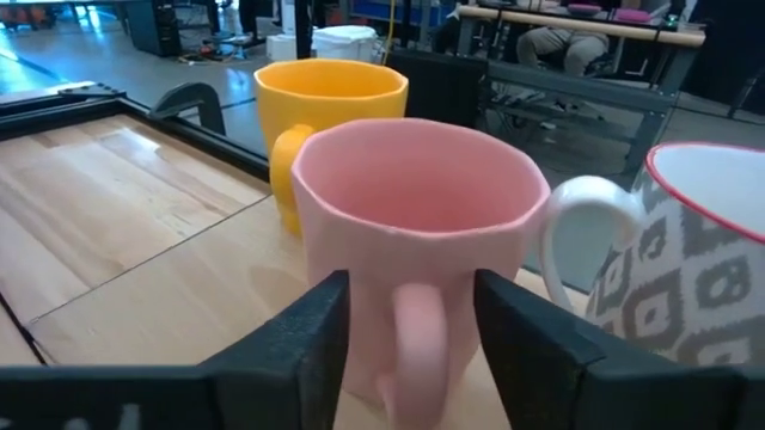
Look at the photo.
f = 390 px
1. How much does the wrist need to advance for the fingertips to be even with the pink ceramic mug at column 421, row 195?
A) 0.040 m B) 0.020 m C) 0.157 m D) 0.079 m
D) 0.079 m
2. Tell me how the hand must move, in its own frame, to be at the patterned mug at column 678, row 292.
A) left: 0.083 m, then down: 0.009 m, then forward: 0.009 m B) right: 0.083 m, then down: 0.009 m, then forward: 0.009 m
B) right: 0.083 m, then down: 0.009 m, then forward: 0.009 m
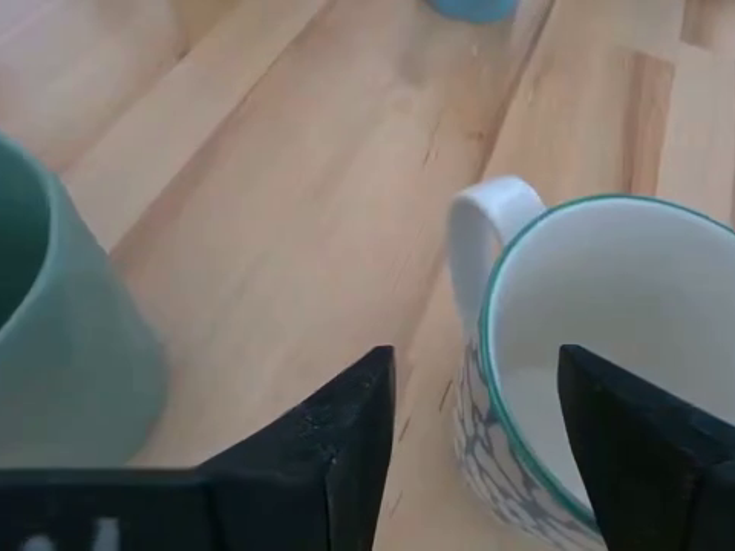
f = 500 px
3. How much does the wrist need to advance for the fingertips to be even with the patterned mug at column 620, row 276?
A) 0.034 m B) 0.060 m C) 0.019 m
A) 0.034 m
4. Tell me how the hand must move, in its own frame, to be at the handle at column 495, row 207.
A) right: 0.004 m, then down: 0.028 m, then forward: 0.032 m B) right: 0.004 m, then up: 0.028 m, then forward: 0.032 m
B) right: 0.004 m, then up: 0.028 m, then forward: 0.032 m
